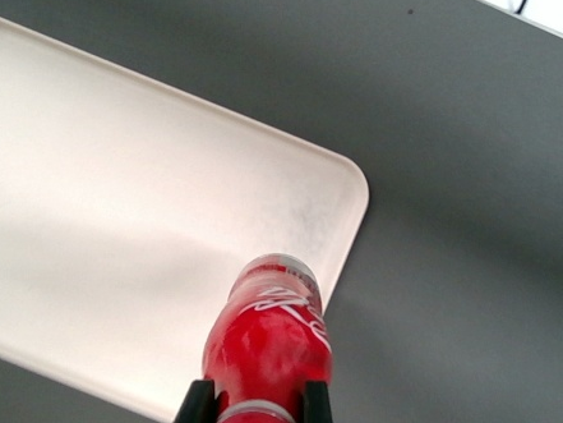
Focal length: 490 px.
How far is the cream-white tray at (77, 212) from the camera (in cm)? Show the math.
Real size: about 27.2 cm
Edge pixels: (55, 377), (170, 87)
Size in the image = sqrt((170 - 55)^2 + (377 - 87)^2) = 312 px
Distance = focal length * real size / size in the image = 490 * 27.2 / 312 = 42.7 cm
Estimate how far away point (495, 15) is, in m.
0.43
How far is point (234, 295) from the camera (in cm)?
21.4
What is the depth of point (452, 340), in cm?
43.4
